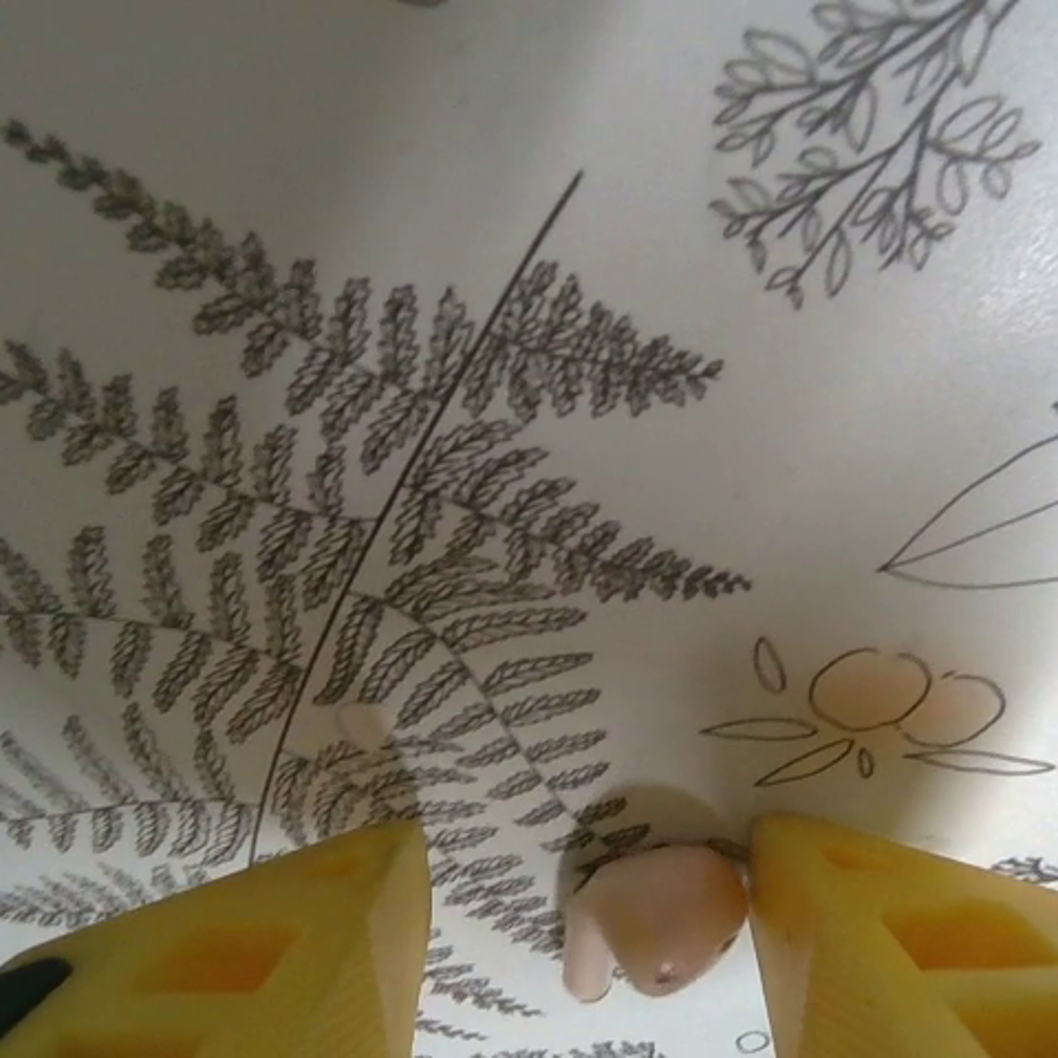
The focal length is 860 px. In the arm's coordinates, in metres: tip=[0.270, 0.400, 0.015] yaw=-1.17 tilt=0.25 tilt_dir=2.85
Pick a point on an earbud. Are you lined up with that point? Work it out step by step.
Earbud: at (657, 915)
Going straight down, the gripper lands at: (590, 856)
Error right in the picture ~ 0.008 m
Error up in the picture ~ 0.000 m
Picture right, in the arm's axes = (cos(yaw), sin(yaw)) = (cos(-1.17), sin(-1.17)) = (0.390, -0.921)
Picture up, in the arm's axes = (-sin(yaw), cos(yaw)) = (0.921, 0.390)
Move = error right * picture right + error up * picture up = 0.008 * (0.390, -0.921) + 0.000 * (0.921, 0.390) = (0.003, -0.007) m
Target = tip + move = (0.270, 0.400) + (0.003, -0.007) = (0.273, 0.393) m
Length of the move = sqrt(0.003**2 + (-0.007)**2) = 0.008 m
Lined up (within 0.02 m)? 0.008 < 0.02, so yes
